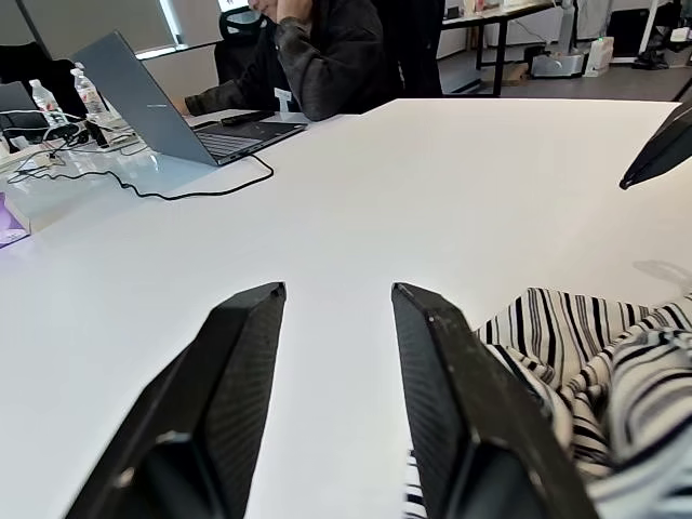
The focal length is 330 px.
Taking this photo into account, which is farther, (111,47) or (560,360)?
(111,47)

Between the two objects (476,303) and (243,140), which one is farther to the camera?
(243,140)

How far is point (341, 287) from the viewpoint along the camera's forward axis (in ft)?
0.947

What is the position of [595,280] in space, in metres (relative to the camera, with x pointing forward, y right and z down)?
(0.245, 0.183, 0.002)

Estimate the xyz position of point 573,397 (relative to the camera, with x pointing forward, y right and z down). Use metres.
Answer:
(0.176, 0.120, 0.064)

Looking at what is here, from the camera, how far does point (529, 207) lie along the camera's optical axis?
337mm

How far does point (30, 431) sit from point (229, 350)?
0.909 feet

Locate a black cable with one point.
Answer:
[168,198]

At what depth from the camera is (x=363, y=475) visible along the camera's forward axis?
0.169 m

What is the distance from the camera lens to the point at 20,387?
0.865ft

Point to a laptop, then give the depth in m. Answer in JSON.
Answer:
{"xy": [163, 103], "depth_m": 0.583}

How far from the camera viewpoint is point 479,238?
0.310 metres

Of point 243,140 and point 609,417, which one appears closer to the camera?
point 609,417

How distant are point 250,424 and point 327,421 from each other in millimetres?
138

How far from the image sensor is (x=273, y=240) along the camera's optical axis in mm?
377

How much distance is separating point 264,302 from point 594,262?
281 millimetres

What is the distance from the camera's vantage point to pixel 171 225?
46.2 cm

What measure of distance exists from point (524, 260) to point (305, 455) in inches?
8.88

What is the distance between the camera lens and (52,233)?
0.526m
